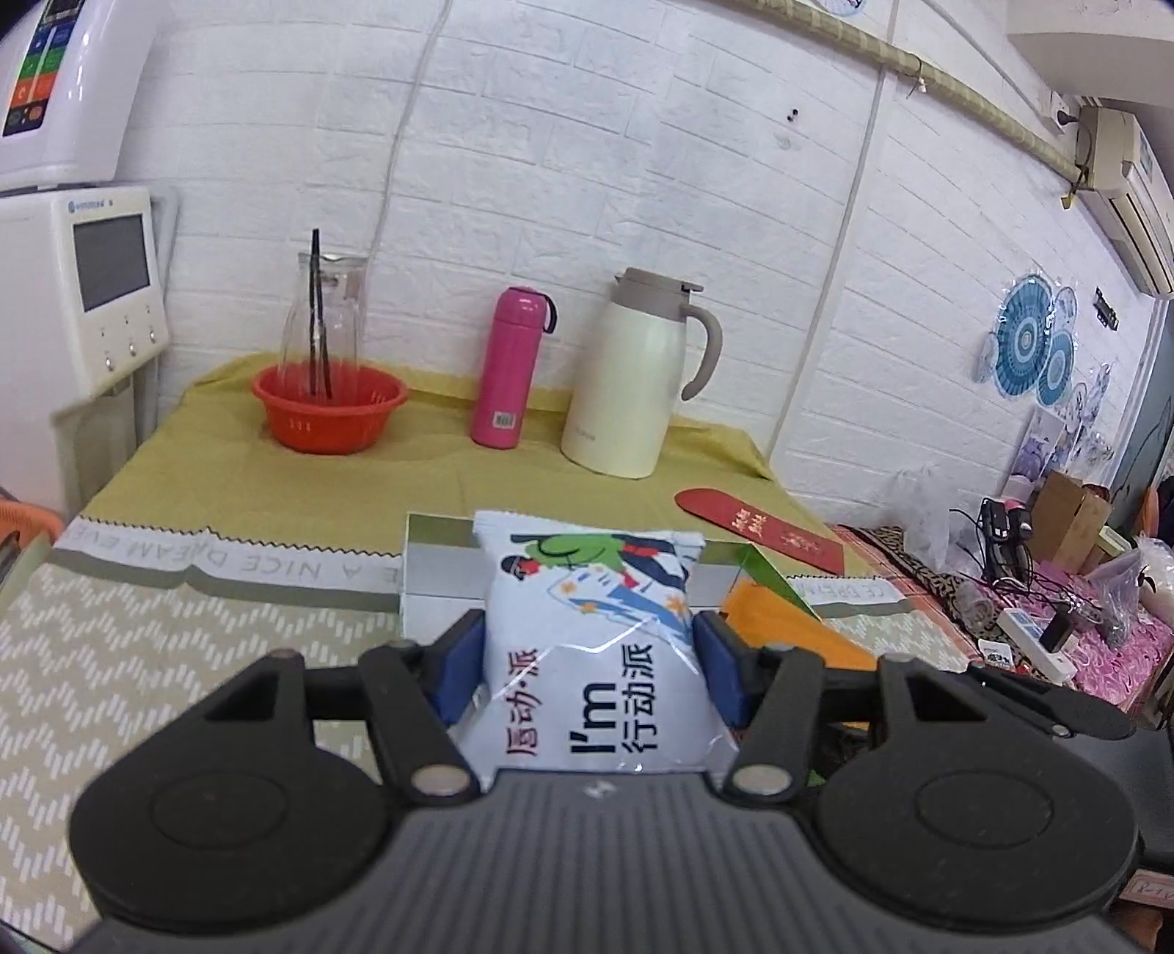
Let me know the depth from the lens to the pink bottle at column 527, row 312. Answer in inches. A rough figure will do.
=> 24 inches
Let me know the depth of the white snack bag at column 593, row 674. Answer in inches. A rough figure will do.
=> 5 inches
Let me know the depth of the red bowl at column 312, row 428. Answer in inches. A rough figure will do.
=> 20 inches
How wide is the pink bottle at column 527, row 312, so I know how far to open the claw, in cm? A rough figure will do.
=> 6 centimeters
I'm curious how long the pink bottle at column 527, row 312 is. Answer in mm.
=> 200 millimeters
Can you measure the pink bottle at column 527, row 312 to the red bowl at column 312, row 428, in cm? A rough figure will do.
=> 28 centimeters
